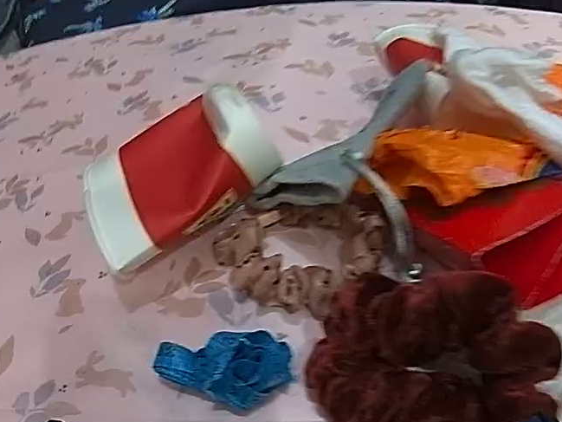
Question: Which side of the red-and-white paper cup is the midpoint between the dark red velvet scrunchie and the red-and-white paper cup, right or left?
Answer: right

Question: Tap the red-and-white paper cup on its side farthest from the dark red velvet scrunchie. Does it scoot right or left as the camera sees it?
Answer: right

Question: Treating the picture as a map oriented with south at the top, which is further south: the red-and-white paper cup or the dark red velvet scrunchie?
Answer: the red-and-white paper cup

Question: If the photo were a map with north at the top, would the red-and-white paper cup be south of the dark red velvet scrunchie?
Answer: no

